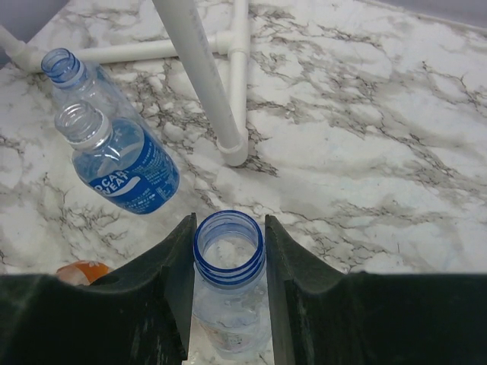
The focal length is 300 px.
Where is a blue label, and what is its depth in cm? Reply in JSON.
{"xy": [139, 188], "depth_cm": 25.0}
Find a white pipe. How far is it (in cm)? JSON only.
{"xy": [178, 14], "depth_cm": 19.0}
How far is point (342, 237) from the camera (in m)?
0.342
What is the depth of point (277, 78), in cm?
44.0
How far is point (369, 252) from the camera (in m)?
0.331
